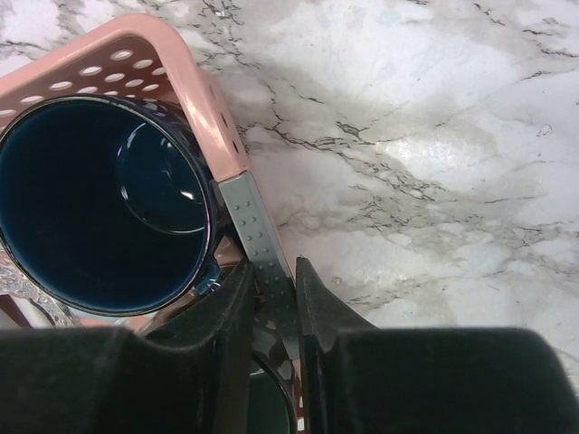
distance from camera to the worktop near [407, 136]? Reply in plain English. -> Roughly 0.198 m.
Which lies at a shorter distance from the camera: the dark blue mug near [99, 199] or the pink basket near [181, 72]? Reply in plain English. -> The pink basket is closer to the camera.
How much more distant from the viewpoint is the spot at pixel [546, 272] than the grey dimpled strip near [258, 240]? Reply in plain English. -> Estimated 0.073 m.
Work out how far the spot at pixel [42, 247] is from the camera's viewpoint. Reply in plain English. -> Looks like 0.152 m.
What's the distance to the spot at pixel [97, 202] from the camera position? Reply in plain English. -> Roughly 0.185 m from the viewpoint.
The grey dimpled strip near [258, 240] is how far from the pink basket near [181, 72]? Reply in plain English. -> Around 0.066 m, point to point.
Okay, the spot at pixel [137, 400] versus the spot at pixel [110, 246]: which one's closer to the camera? Reply in plain English. -> I'd say the spot at pixel [137, 400].
How distant is the dark blue mug near [99, 199] from the worktop near [407, 136]? Reply in plain English. -> The distance is about 0.171 m.
